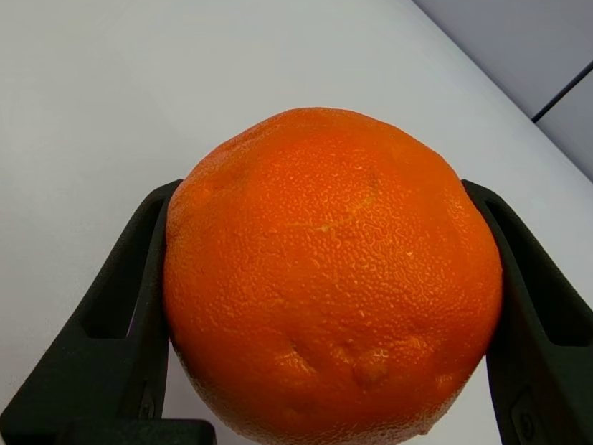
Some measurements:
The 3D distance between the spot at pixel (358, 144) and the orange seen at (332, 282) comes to 3 cm.
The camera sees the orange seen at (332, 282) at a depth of 7 cm.
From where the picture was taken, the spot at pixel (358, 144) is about 9 cm away.
